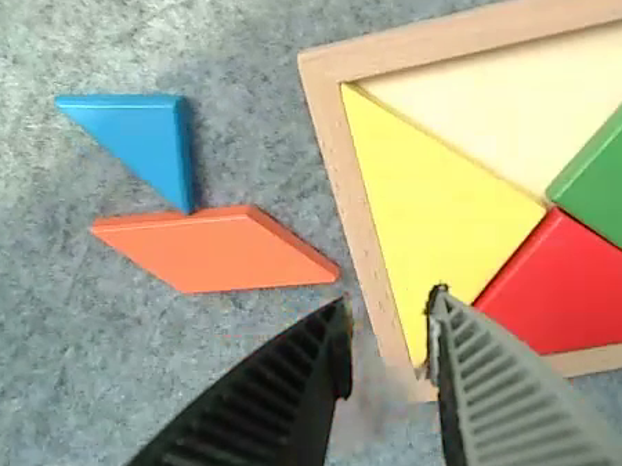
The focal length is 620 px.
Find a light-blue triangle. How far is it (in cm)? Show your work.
Position in the image: (141, 127)
Opposite edges: (120, 158), (175, 95)
Size in pixels = √((175 − 120)² + (158 − 95)²) = 84 px
True size ≈ 2.3 cm
Depth = focal length × true size / size in pixels = 620 × 2.3 / 84 = 17.0 cm
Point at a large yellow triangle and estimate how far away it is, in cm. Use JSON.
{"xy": [451, 220], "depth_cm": 17.7}
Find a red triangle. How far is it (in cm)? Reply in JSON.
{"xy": [571, 292], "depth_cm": 18.7}
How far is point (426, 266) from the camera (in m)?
0.18
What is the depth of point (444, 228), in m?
0.18
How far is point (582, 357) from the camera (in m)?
0.20
